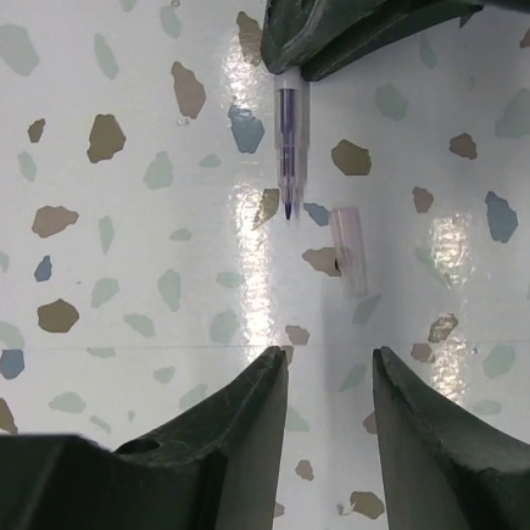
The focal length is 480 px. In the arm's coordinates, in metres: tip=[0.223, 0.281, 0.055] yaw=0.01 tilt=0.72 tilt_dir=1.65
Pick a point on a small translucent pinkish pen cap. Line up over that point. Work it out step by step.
Small translucent pinkish pen cap: pixel (342, 218)
Going straight down, the gripper lands at: (336, 326)
Offset right in the picture ≈ 0.002 m
Offset up in the picture ≈ 0.043 m
Picture right, in the arm's axes = (cos(yaw), sin(yaw)) = (cos(0.01), sin(0.01)) = (1.000, 0.010)
Picture up, in the arm's axes = (-sin(yaw), cos(yaw)) = (-0.010, 1.000)
Move = offset right × picture right + offset up × picture up = 0.002 × (1.000, 0.010) + 0.043 × (-0.010, 1.000) = (0.002, 0.043) m
Goal = tip + move = (0.223, 0.281) + (0.002, 0.043) = (0.225, 0.324) m
Distance to move = √(0.002² + 0.043²) = 0.043 m
Lined up already (within 0.02 m)? 0.043 ≥ 0.02, so no
